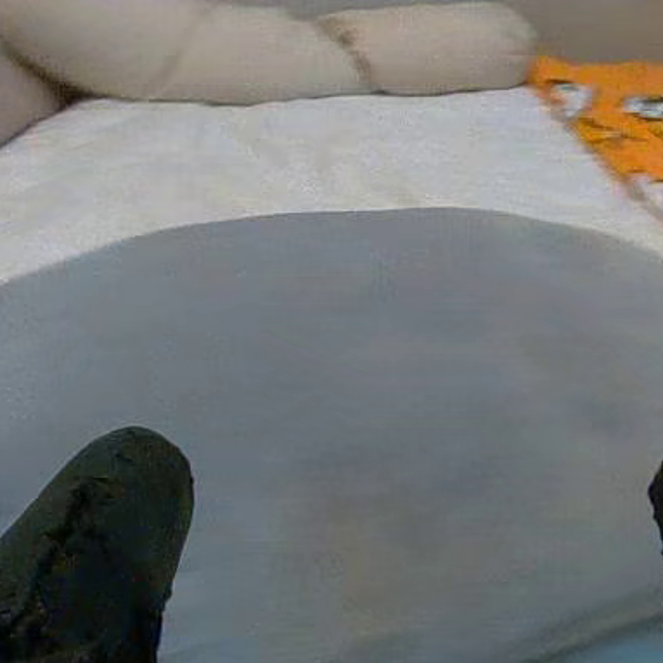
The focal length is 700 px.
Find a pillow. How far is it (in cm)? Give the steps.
Location: (172, 51)
Endpoints: (19, 51), (532, 51)
Size in pixels = 532 - 19 = 513 px
Physical size ~ 68.3 cm
Depth = focal length * physical size / size in pixels = 700 * 68.3 / 513 = 93.2 cm
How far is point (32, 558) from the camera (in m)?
0.067
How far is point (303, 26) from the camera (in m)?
0.948
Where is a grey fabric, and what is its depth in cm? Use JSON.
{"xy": [426, 407], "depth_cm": 18.8}
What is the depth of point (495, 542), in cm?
17.4
